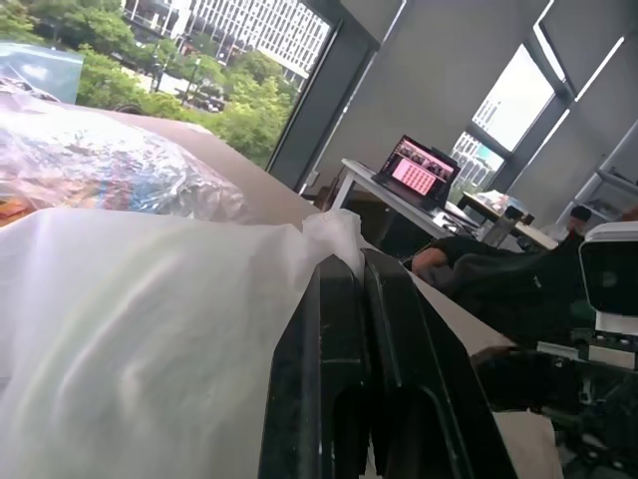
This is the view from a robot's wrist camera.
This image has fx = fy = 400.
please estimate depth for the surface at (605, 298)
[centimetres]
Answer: 18.7 centimetres
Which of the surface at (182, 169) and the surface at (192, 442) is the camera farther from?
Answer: the surface at (182, 169)
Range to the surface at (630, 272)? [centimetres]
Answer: 17.7 centimetres
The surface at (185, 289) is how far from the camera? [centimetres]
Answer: 9.0 centimetres
